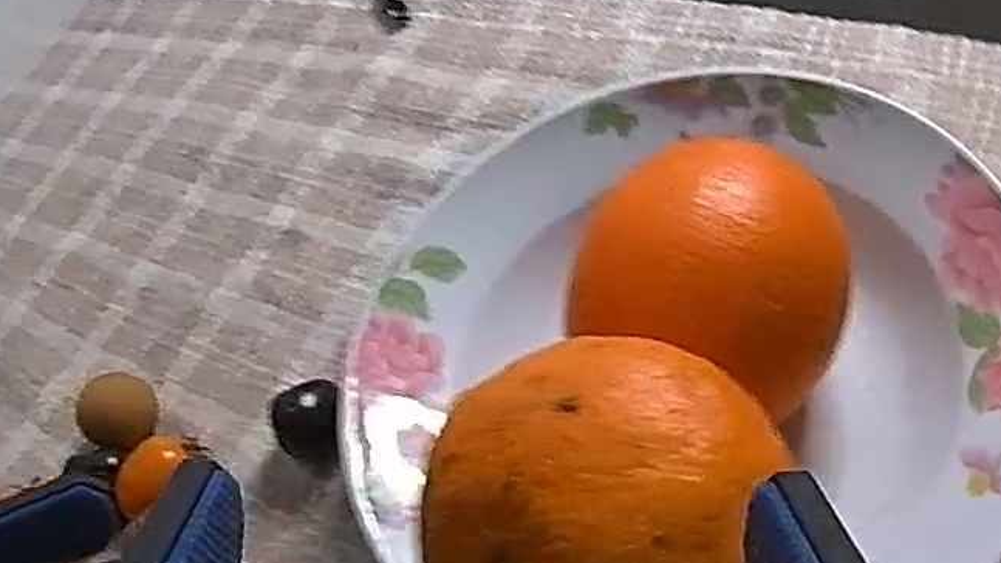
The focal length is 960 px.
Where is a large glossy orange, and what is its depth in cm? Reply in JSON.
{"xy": [715, 249], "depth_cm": 19.4}
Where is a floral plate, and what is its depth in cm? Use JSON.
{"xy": [930, 418], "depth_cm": 20.5}
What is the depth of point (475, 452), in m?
0.160
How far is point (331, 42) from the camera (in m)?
0.399
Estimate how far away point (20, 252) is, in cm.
38.4
